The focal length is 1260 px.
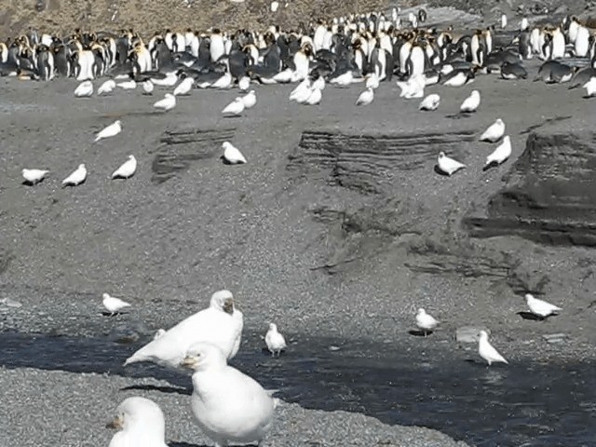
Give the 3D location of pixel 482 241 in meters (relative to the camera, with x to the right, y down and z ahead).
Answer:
(2.41, 0.24, 16.42)

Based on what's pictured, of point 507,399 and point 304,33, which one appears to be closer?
point 507,399

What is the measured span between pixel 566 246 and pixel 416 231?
207 centimetres

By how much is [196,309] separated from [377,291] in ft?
7.92

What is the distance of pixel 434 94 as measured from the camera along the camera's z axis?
72.2 ft

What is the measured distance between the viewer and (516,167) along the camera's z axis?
16.9 m

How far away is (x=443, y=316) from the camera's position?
15.6 m

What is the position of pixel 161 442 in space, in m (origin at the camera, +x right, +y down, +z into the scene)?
(-0.78, 1.26, 7.24)

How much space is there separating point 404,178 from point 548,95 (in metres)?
5.11

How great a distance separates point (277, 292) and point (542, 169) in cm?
384

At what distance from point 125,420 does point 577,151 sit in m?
10.1

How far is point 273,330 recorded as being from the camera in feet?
45.2

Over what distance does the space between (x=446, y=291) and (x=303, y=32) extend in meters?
24.1

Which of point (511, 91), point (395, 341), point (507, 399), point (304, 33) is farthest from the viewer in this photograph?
point (304, 33)

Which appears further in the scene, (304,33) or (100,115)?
(304,33)

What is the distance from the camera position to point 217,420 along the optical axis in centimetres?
827

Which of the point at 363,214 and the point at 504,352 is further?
the point at 363,214

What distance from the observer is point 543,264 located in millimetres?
15828

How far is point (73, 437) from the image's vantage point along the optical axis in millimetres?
10367

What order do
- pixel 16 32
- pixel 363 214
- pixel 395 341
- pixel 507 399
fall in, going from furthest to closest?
pixel 16 32, pixel 363 214, pixel 395 341, pixel 507 399

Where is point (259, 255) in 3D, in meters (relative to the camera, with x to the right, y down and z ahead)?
(-0.54, 0.45, 17.62)

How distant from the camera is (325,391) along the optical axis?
12578 mm

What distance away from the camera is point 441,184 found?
17.5 meters
